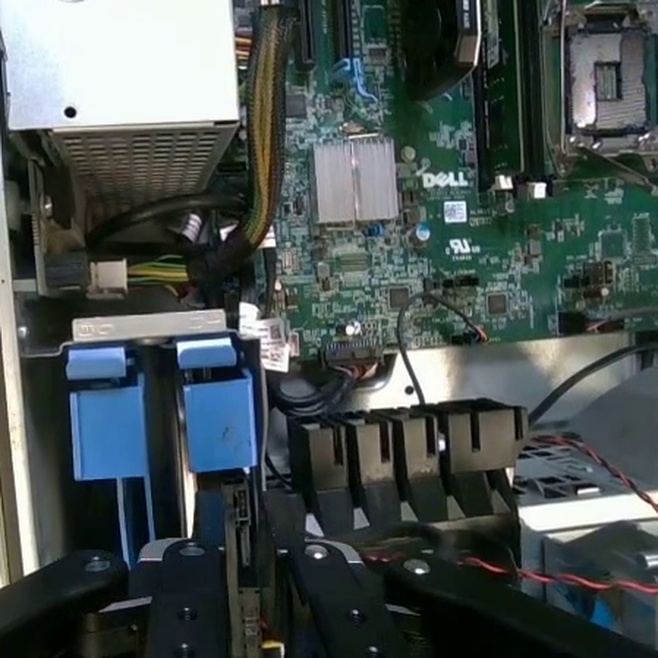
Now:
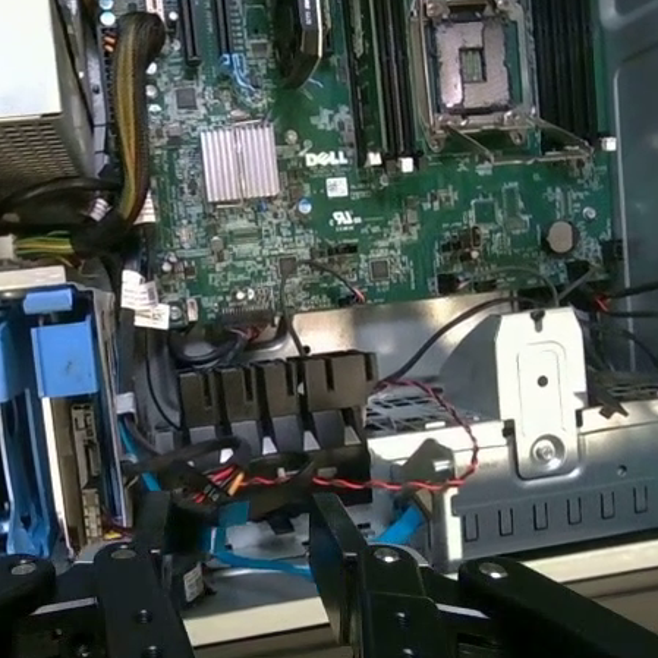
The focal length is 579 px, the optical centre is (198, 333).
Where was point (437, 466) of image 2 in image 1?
[648, 561]
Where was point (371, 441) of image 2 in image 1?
[521, 510]
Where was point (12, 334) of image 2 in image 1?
[148, 389]
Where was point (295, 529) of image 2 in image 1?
hidden
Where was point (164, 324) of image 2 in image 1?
[284, 366]
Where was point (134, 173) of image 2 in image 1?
[267, 191]
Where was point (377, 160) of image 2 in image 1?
[508, 184]
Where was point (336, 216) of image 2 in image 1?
[453, 243]
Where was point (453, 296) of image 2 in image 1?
[574, 337]
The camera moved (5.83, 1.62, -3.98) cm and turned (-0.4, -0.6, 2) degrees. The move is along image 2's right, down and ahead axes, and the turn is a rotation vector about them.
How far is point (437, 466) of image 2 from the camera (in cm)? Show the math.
In image 1: (648, 561)
Lens distortion: small
Without the rotation = (648, 561) rotated by (0.4, 0.6, -2) degrees = (664, 542)
Shift in x = 664 − 437 = 227 px
Pixels from centre = 664 − 198 = 466 px
Depth = (focal length × move right − pixels from centre × move ahead) / shift = (579 × 5.83 − 466 × (-3.98)) / 227 = (3375.57 − (-1854.68)) / 227 = 5230.25 / 227 = 23.0 cm
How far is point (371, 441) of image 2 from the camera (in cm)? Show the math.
In image 1: (521, 510)
Lens distortion: small
Without the rotation = (521, 510) rotated by (0.4, 0.6, -2) degrees = (534, 495)
Shift in x = 534 − 371 = 163 px
Pixels from centre = 534 − 198 = 336 px
Depth = (focal length × move right − pixels from centre × move ahead) / shift = (579 × 5.83 − 336 × (-3.98)) / 163 = (3375.57 − (-1337.28)) / 163 = 4712.85 / 163 = 28.9 cm
